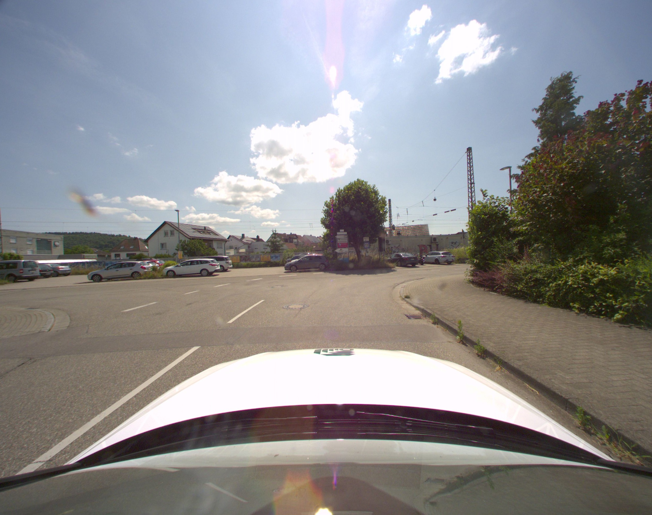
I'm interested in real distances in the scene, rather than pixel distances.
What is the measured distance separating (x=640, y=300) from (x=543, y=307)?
4.82 feet

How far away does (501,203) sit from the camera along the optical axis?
33.3 ft

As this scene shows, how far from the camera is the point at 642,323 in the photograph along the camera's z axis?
13.4ft

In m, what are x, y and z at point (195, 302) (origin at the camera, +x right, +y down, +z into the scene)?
(-5.15, 1.76, 9.29)

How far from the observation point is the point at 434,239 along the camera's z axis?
3239 centimetres

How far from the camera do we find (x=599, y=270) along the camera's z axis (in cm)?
478

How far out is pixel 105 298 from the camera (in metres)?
11.7

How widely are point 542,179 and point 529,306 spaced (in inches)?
148

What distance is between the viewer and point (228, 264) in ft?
84.1

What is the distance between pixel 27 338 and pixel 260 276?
14.1m

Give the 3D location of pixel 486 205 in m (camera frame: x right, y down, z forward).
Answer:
(6.93, -2.23, 10.85)

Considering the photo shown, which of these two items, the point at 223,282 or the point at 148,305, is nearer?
the point at 148,305

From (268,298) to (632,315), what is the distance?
9054 millimetres

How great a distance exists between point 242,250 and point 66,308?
66466mm

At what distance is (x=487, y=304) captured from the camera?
20.7ft

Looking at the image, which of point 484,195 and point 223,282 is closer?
point 484,195

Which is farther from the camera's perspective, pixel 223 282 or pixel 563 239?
pixel 223 282

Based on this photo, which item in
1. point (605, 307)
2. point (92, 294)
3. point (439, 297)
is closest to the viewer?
point (605, 307)

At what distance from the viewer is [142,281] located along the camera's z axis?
18.9 m

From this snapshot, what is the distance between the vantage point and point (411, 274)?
18.3 m

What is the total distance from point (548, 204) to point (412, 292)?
477cm

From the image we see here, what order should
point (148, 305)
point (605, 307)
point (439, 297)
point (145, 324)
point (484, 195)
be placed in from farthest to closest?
1. point (484, 195)
2. point (148, 305)
3. point (439, 297)
4. point (145, 324)
5. point (605, 307)

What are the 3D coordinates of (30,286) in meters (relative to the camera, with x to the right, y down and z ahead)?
(-22.84, 2.27, 18.53)
